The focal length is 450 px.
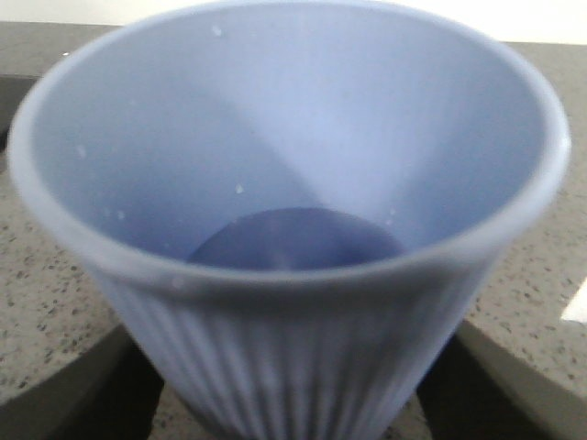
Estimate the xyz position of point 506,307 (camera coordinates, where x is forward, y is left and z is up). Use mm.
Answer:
(171, -79, -37)

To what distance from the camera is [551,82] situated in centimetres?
30.5

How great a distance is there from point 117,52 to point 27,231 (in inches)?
5.78

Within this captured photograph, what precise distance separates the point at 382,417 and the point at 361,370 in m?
0.031

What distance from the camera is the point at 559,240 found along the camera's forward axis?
198 millimetres

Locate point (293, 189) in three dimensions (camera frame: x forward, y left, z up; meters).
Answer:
(0.131, 0.001, 0.006)

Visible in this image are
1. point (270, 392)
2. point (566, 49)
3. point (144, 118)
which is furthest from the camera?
point (566, 49)

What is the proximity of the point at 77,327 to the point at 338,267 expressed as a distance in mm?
103

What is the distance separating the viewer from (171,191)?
0.357 ft

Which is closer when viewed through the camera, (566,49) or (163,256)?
(163,256)

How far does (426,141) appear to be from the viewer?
0.099 metres

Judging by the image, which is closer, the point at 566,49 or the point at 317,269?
the point at 317,269

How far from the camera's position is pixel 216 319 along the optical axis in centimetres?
5.3

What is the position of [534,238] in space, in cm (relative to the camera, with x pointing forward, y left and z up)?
(19.8, -10.4, -1.2)

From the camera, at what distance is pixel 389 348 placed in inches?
2.46

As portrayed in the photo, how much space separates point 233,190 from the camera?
4.93 inches

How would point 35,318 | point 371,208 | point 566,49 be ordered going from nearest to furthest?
1. point 371,208
2. point 35,318
3. point 566,49

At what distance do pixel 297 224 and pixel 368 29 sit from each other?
0.195 feet

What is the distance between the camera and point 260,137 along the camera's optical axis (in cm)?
11.8

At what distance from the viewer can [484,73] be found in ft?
0.269

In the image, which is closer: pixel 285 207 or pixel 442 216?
pixel 442 216

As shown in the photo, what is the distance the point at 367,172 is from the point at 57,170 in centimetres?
7.4

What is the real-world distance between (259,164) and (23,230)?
13.7cm
